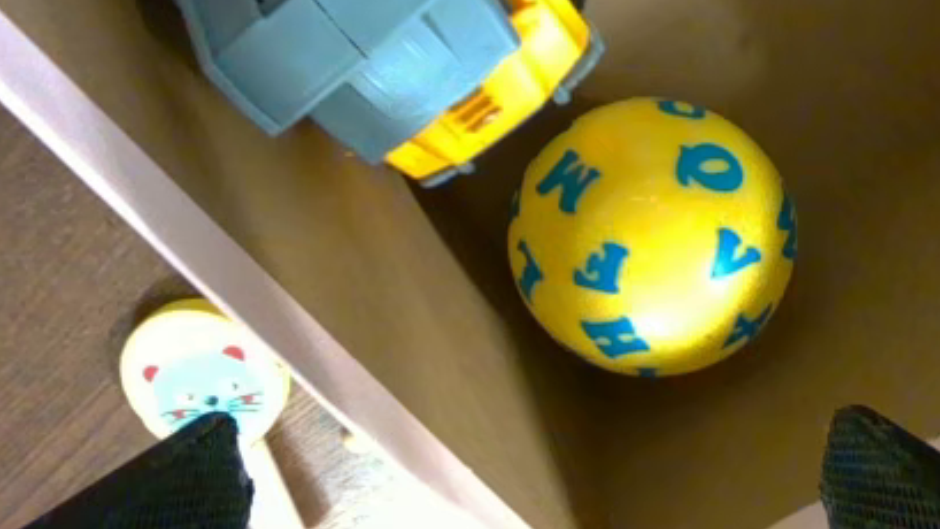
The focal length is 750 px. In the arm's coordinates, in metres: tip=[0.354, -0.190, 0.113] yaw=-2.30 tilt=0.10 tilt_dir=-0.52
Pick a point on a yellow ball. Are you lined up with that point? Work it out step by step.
Yellow ball: at (649, 210)
Going straight down, the gripper lands at: (545, 217)
Offset right in the picture ≈ 0.022 m
Offset up in the picture ≈ 0.005 m
Picture right, in the arm's axes = (cos(yaw), sin(yaw)) = (cos(-2.30), sin(-2.30)) = (-0.666, -0.746)
Picture up, in the arm's axes = (-sin(yaw), cos(yaw)) = (0.746, -0.666)
Move = offset right · picture right + offset up · picture up = 0.022 · (-0.666, -0.746) + 0.005 · (0.746, -0.666) = (-0.011, -0.020) m
Goal = tip + move = (0.354, -0.190) + (-0.011, -0.020) = (0.343, -0.210) m
Length of the move = √((-0.011)² + (-0.020)²) = 0.023 m
Lined up (within 0.02 m)? 0.023 ≥ 0.02, so no
